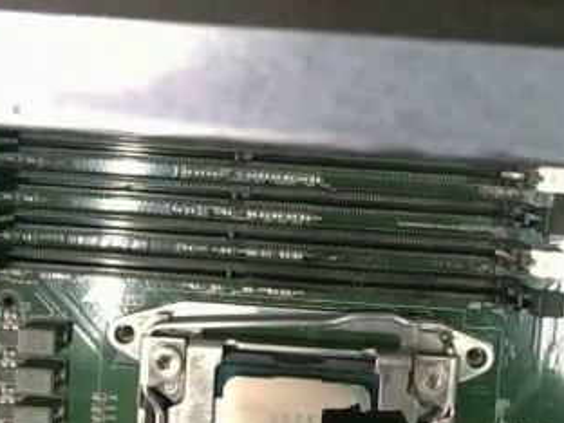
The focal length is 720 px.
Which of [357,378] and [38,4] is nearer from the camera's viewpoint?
[38,4]

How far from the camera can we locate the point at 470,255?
0.189 m

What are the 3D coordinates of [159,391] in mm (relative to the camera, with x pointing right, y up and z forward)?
(-33, -48, 197)

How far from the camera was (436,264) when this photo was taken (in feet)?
0.625

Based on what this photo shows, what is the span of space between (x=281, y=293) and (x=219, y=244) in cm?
2.1

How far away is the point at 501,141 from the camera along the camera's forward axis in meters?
0.042

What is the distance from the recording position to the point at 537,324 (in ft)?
0.632

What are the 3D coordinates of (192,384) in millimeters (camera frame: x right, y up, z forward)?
(-23, -45, 193)

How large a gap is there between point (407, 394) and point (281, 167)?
0.069 metres

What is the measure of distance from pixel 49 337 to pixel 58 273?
0.017 meters

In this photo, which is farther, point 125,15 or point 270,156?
point 270,156

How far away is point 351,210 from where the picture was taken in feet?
0.625

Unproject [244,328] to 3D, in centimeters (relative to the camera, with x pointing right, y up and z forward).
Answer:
(-1.0, -3.1, 19.4)

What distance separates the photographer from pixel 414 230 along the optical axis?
7.46 inches

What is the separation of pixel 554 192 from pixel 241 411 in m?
0.098

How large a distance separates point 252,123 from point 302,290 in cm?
15.4

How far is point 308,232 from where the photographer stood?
0.192 m

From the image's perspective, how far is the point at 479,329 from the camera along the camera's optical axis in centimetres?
19.4

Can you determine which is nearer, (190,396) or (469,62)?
(469,62)

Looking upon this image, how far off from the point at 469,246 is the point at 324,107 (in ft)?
0.510

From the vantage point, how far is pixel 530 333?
7.59 inches
